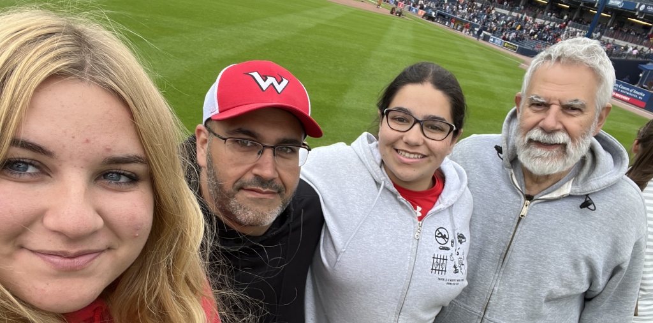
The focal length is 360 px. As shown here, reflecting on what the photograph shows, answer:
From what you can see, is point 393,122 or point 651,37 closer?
point 393,122

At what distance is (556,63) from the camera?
7.71 ft

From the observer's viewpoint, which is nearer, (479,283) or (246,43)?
(479,283)

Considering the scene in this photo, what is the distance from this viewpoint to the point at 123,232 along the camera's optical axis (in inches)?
41.8

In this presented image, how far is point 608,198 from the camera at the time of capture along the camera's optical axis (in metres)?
2.28

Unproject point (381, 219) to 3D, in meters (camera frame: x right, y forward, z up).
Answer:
(0.32, 2.11, -0.33)

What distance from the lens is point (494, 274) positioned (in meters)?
2.33

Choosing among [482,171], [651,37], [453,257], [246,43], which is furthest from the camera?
[651,37]

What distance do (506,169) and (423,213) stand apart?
0.74 meters

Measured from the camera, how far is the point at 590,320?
2.46 metres

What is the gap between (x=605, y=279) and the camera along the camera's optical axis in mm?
2320

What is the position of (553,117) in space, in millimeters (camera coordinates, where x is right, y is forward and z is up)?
(1448, 2316, 278)

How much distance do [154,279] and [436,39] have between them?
942 inches

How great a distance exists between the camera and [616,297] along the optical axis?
7.91 feet

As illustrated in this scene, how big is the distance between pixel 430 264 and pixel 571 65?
155cm

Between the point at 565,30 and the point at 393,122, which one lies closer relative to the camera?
the point at 393,122

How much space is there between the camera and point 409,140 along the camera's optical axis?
2.09 m

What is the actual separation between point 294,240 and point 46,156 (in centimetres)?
123

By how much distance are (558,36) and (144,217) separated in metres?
48.6

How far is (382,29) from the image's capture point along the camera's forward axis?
72.0 feet

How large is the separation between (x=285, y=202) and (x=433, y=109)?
3.39 ft

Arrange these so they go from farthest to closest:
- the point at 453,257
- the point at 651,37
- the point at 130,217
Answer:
the point at 651,37 → the point at 453,257 → the point at 130,217

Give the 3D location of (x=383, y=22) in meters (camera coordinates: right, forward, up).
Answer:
(3.98, 25.38, 9.72)
